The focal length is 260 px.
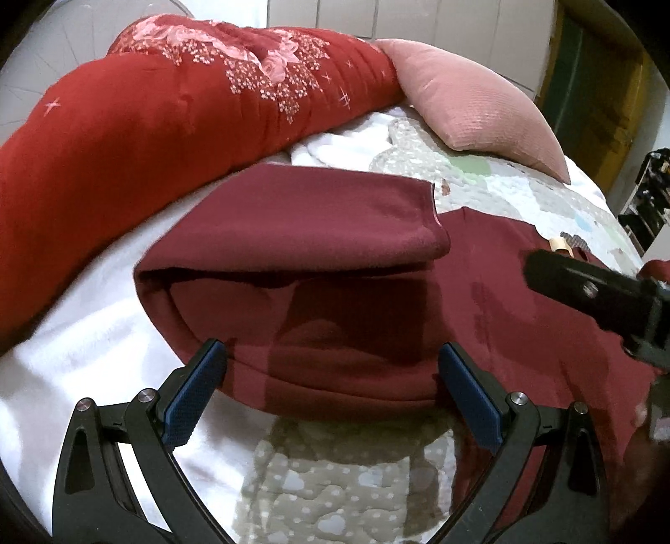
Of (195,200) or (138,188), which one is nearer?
(138,188)

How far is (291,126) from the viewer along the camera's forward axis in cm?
25.6

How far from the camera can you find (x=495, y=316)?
15.6cm

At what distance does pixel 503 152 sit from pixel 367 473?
0.49 metres

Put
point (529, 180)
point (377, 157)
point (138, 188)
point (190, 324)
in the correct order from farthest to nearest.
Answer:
point (529, 180) > point (377, 157) > point (138, 188) > point (190, 324)

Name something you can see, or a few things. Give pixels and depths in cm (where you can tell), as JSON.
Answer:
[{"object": "maroon T-shirt", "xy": [335, 260], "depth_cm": 10.5}, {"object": "red floral quilt", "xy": [147, 138], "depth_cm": 13.2}, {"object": "pink pillow", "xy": [473, 105], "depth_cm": 28.8}, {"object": "white sheet", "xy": [76, 356]}]

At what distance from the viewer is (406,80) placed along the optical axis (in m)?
0.39

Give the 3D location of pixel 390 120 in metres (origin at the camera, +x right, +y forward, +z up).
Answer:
(0.108, 0.404, 0.280)

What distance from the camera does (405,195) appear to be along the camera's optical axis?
0.457ft

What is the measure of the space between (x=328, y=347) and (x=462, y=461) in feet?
0.33

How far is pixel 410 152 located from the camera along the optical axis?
1.035 ft

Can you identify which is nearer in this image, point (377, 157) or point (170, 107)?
point (170, 107)

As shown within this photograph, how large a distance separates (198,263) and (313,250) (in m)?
0.06

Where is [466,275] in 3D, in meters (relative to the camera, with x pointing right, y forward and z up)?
(0.102, 0.177, -0.002)

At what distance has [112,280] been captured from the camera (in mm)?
149

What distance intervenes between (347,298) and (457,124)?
0.33 meters

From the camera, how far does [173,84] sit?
0.14 metres

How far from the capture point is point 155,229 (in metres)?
0.19
